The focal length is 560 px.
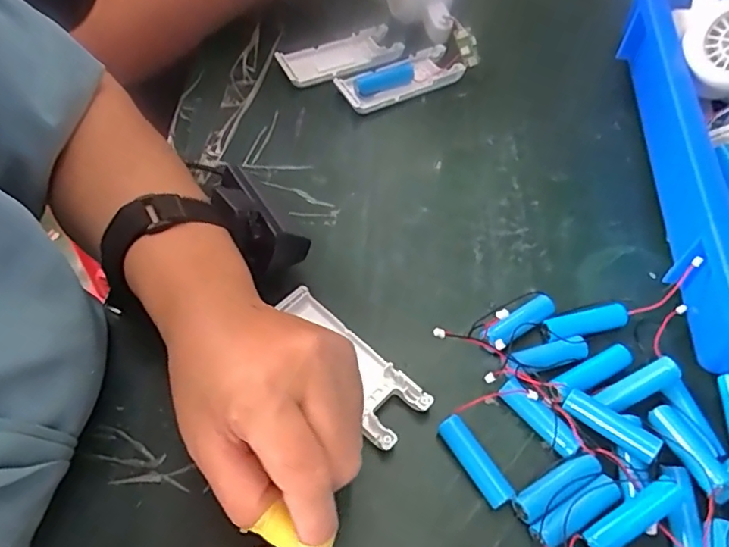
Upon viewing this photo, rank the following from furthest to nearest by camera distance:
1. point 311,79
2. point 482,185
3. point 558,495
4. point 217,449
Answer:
point 311,79 → point 482,185 → point 558,495 → point 217,449

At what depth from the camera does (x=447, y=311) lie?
0.351 m

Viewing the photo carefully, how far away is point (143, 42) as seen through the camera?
0.497 m

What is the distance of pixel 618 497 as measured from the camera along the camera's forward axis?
27.9 cm

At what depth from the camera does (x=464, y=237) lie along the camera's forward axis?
15.11 inches

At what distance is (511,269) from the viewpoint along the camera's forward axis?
0.372 meters

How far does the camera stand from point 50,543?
0.896ft

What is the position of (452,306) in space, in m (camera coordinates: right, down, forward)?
(0.055, 0.021, 0.353)

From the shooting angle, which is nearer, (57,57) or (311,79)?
(57,57)

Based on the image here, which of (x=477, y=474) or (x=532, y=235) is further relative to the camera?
(x=532, y=235)

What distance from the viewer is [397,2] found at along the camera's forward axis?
508 millimetres

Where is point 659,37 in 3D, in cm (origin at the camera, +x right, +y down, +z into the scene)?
(19.9, -15.9, 38.0)

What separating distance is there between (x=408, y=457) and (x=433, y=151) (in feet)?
0.761

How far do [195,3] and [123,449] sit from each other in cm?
37.7

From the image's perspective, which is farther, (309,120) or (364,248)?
(309,120)

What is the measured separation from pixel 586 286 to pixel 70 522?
31.9cm

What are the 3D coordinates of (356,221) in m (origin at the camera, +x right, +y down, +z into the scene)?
(-0.006, -0.036, 0.390)

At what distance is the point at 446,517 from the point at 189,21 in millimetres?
448

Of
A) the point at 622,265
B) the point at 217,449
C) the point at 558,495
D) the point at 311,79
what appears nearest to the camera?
the point at 217,449

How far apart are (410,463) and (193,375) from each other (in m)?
0.132

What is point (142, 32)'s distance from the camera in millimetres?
492

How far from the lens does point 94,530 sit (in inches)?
10.89

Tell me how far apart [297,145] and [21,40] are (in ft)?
0.618
